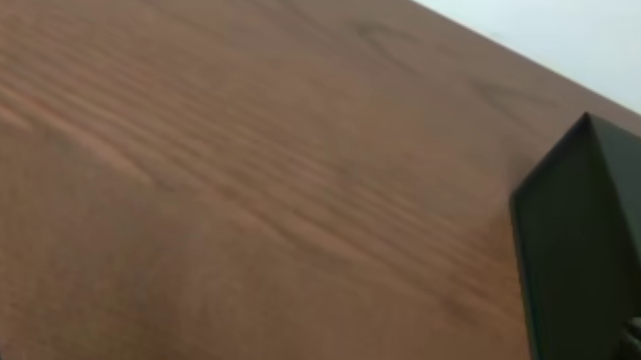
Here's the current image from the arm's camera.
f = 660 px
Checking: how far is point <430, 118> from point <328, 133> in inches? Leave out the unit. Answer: 3.9
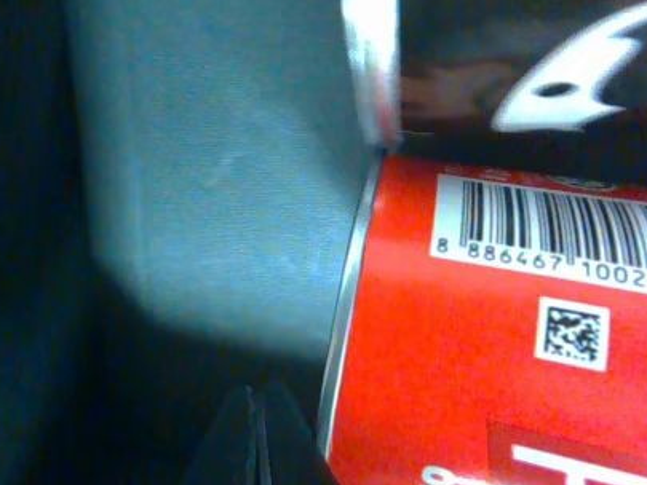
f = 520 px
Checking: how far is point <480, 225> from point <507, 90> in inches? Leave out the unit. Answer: 1.6
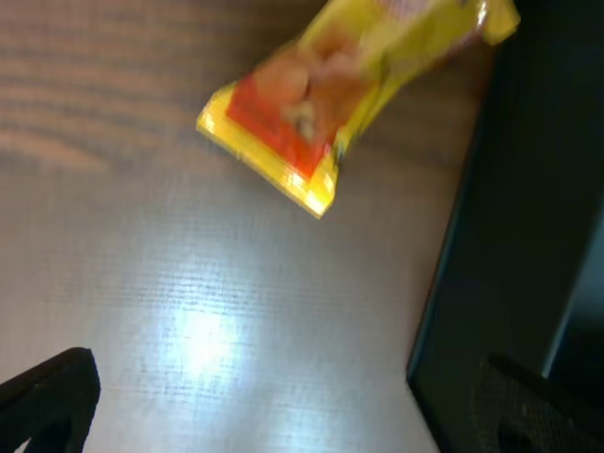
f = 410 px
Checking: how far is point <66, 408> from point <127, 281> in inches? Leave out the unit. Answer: 4.7
